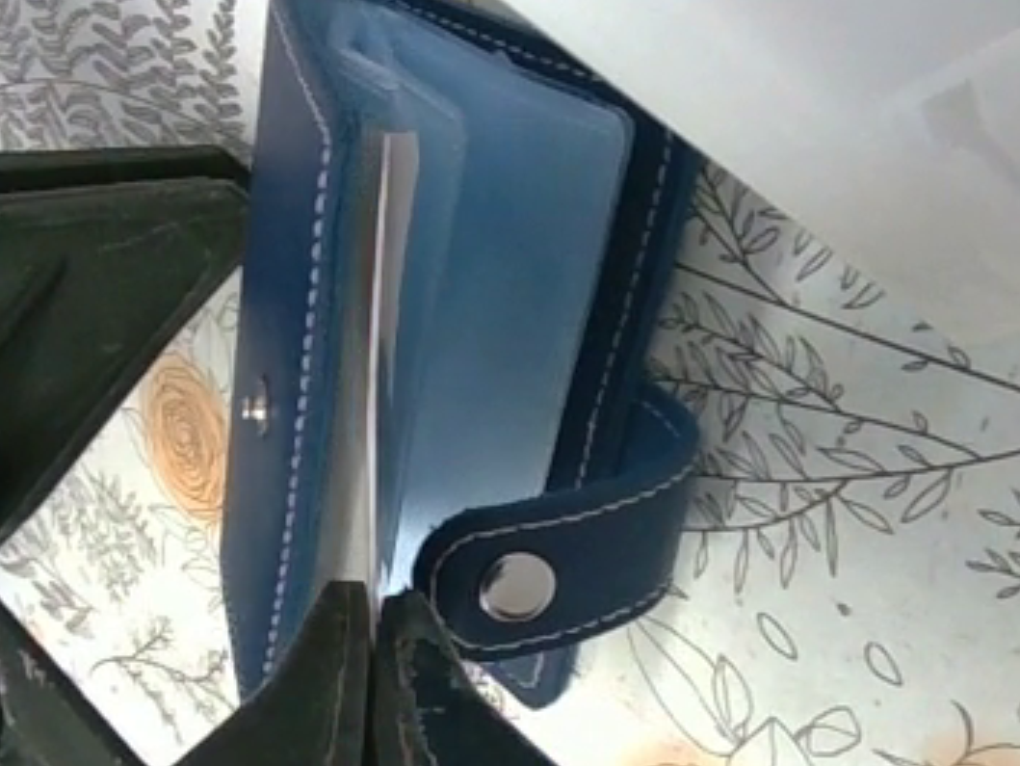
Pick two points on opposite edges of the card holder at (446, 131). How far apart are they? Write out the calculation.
Physical span ≈ 5.7 cm
Edges: (241, 322), (642, 354)
Apparent span = √((642 − 241)² + (354 − 322)²) = 402 px
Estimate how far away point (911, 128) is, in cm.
8.9
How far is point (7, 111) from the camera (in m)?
0.307
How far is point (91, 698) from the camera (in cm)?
36.7
